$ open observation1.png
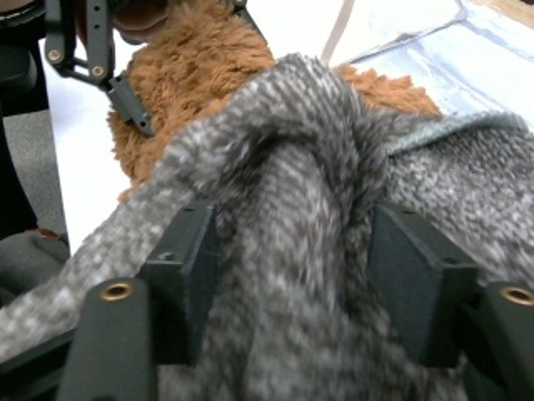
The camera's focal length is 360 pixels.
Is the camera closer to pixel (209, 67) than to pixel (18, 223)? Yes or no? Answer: yes
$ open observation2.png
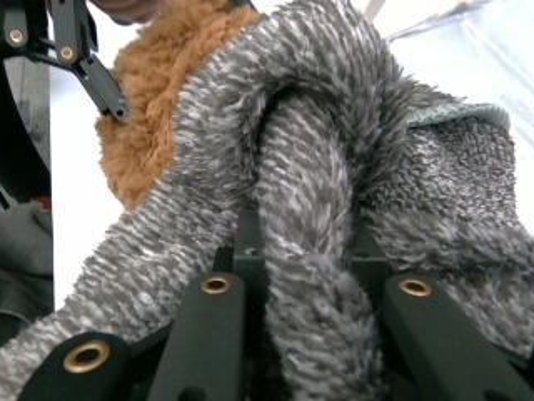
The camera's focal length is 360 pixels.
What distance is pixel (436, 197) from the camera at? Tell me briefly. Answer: Pixel (436, 197) lies at roughly 4.3 inches from the camera.
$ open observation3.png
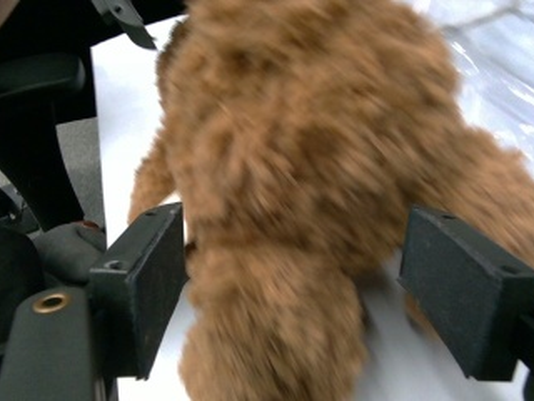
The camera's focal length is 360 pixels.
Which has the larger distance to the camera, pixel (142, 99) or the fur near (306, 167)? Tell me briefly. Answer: Measured from the camera, the farther of pixel (142, 99) and the fur near (306, 167) is pixel (142, 99).
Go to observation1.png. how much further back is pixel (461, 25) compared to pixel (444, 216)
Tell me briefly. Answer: The extra depth of pixel (461, 25) over pixel (444, 216) is 12.4 inches.
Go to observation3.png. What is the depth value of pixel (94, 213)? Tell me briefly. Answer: Relative to the camera, pixel (94, 213) sits at a depth of 49.0 inches.
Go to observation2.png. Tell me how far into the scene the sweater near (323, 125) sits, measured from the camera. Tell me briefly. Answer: The distance from the camera to the sweater near (323, 125) is 3.3 inches.
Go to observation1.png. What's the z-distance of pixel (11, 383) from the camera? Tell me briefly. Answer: Along the camera's viewing axis, pixel (11, 383) is 2.3 inches out.
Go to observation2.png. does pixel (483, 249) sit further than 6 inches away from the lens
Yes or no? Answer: no
